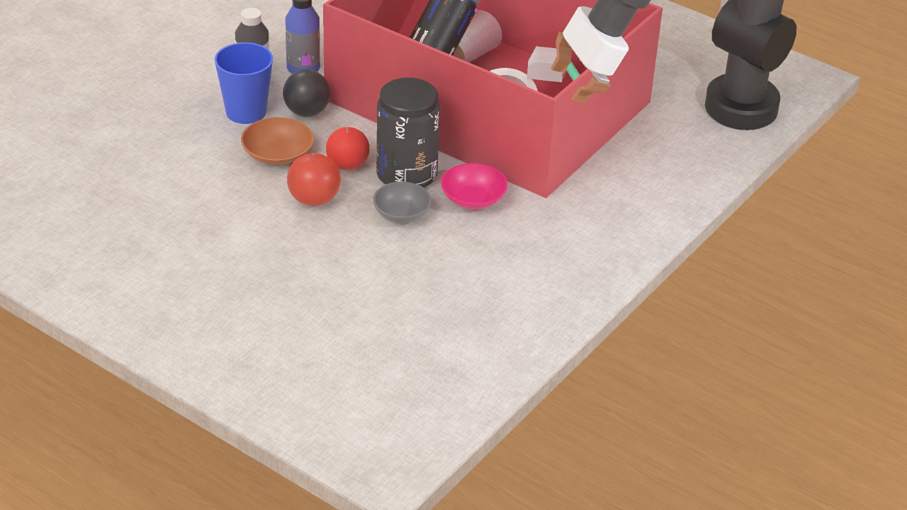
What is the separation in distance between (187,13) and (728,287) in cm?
139.4

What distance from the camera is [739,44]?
2634mm

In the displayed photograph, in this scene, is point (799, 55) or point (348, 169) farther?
point (799, 55)

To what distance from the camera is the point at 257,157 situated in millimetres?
2573

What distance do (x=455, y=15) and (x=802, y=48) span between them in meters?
2.004

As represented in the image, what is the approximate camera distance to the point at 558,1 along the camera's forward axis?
2.753m

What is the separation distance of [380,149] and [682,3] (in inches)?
87.89

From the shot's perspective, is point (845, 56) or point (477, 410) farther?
point (845, 56)

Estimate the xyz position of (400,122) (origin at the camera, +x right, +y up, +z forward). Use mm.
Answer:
(-73, 184, 2485)

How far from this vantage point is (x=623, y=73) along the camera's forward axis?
2624 mm

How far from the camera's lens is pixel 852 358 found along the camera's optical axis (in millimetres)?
3602

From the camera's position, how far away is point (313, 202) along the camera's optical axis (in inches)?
98.63

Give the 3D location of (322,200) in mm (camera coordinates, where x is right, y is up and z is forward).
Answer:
(-183, 77, 2504)

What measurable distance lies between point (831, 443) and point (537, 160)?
1174 mm

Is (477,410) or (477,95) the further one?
(477,95)

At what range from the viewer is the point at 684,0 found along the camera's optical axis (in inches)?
181.64

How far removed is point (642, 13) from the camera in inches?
105.17

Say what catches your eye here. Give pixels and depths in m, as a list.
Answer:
- bottle (302, 37): 2.733 m
- block (543, 65): 2.674 m
